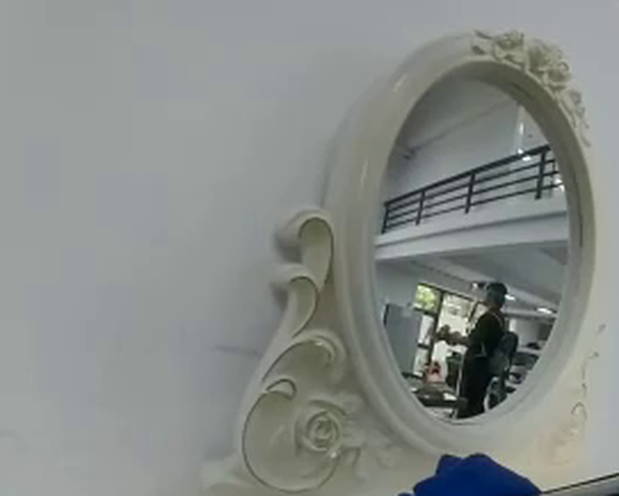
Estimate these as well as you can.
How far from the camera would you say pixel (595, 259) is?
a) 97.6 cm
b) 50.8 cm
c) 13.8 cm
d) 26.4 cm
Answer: b)
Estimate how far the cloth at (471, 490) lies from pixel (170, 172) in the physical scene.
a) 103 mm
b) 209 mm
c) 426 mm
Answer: c)
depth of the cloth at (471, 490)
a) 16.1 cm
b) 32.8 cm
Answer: a)
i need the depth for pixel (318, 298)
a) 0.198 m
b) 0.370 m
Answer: b)
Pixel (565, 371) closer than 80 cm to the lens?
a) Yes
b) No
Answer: a)
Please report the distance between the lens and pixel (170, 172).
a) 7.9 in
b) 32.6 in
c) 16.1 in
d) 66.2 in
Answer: c)
